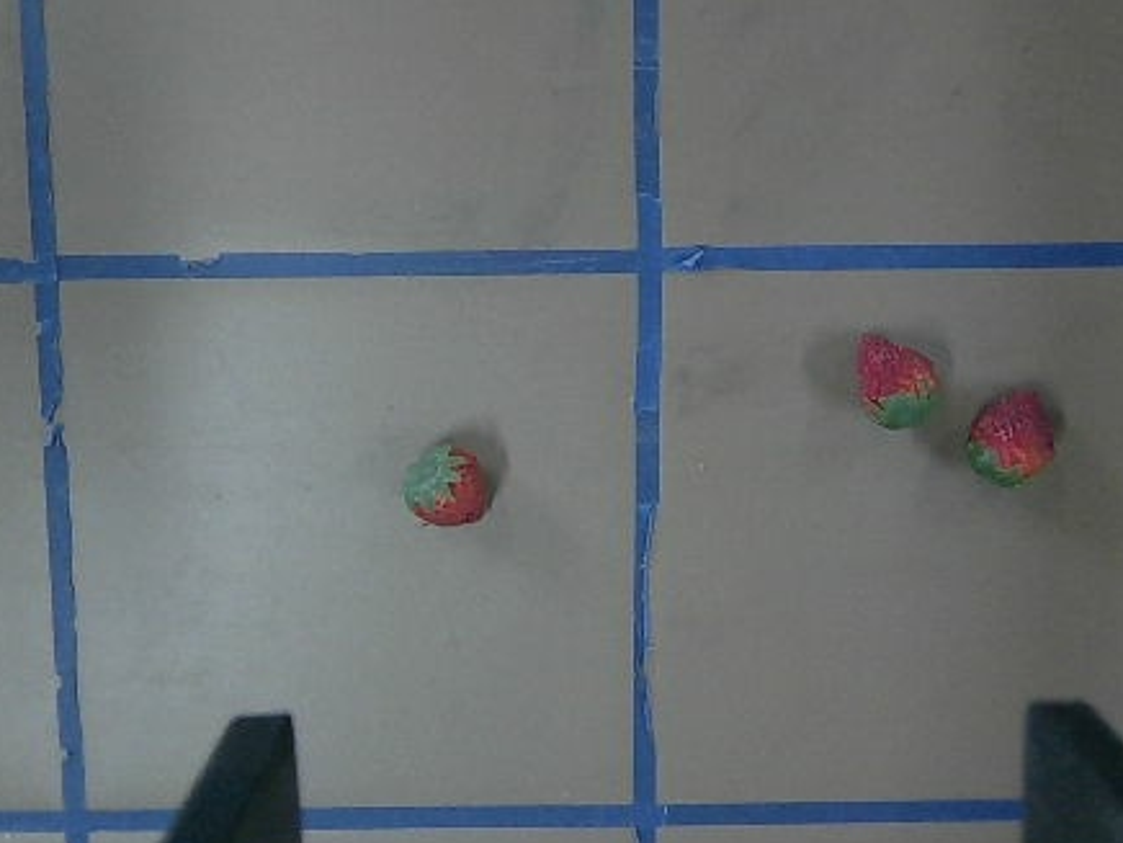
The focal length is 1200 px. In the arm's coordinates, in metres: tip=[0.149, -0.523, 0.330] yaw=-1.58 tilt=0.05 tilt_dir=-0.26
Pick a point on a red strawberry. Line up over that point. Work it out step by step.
Red strawberry: pixel (1013, 436)
Going straight down, the gripper lands at: (591, 405)
Error right in the image ≈ 0.161 m
Error up in the image ≈ -0.012 m
Image right, in the arm's axes = (cos(yaw), sin(yaw)) = (cos(-1.58), sin(-1.58)) = (-0.009, -1.000)
Image up, in the arm's axes = (-sin(yaw), cos(yaw)) = (1.000, -0.009)
Move = error right × image right + error up × image up = 0.161 × (-0.009, -1.000) + (-0.012) × (1.000, -0.009) = (-0.013, -0.161) m
New position = tip + move = (0.149, -0.523) + (-0.013, -0.161) = (0.136, -0.684) m
Length of the move = √((-0.013)² + (-0.161)²) = 0.162 m
Already lined up (within 0.02 m)? 0.162 ≥ 0.02, so no
